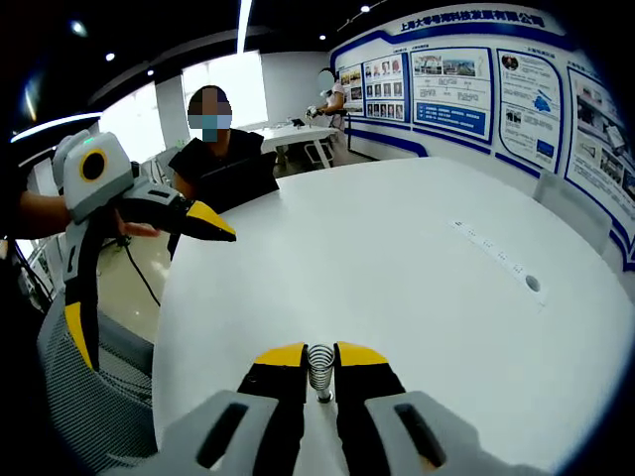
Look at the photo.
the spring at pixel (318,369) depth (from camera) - 4 inches
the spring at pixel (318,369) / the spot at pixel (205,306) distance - 9 inches
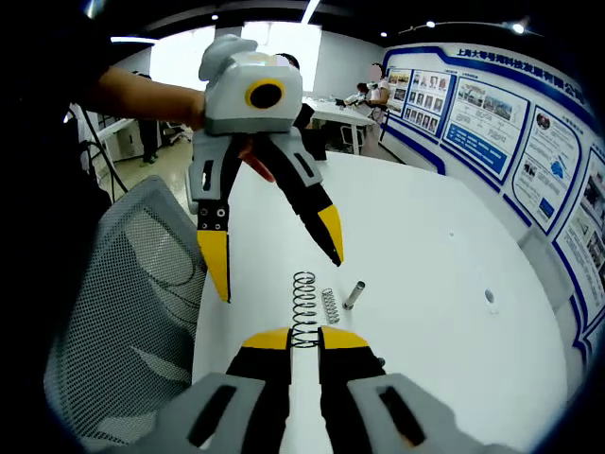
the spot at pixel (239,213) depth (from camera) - 16 inches
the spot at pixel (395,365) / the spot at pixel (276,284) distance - 8 inches
